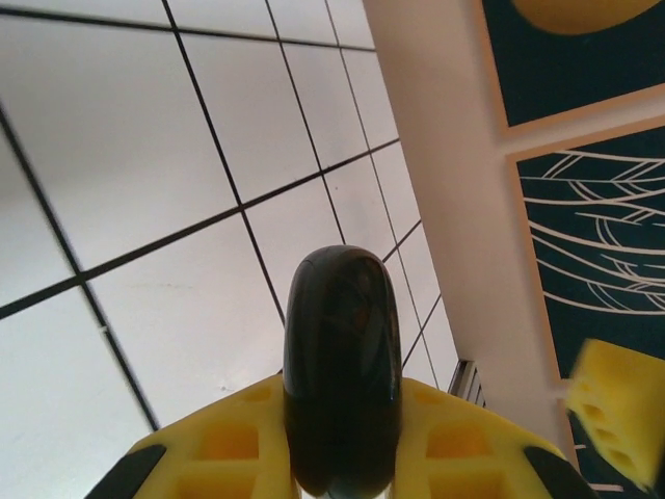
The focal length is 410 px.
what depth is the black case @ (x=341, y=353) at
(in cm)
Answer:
6.5
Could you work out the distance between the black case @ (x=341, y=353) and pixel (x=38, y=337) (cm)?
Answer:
13.2
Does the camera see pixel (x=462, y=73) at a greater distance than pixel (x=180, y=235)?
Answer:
yes
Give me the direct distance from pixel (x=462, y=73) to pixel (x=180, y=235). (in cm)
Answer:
41.7
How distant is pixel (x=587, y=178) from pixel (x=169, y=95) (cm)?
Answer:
45.9
